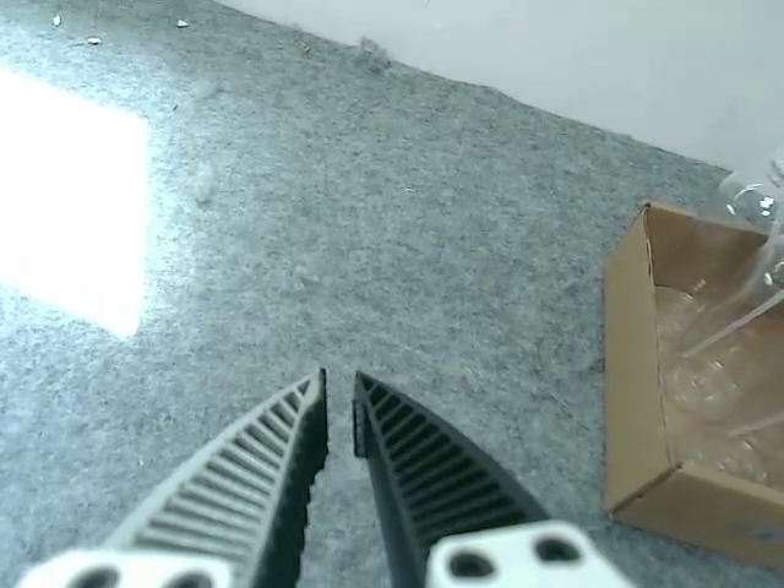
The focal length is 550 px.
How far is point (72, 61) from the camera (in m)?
0.488
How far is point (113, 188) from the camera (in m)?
0.379
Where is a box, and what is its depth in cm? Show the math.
Pixel: (635, 369)
Edge pixels: (693, 216), (693, 544)
Span in the image = 544 - 216 = 328 px
Actual span ≈ 17.4 cm
Depth = focal length × actual span / span in the image = 550 × 17.4 / 328 = 29.2 cm
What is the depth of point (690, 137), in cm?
47.3
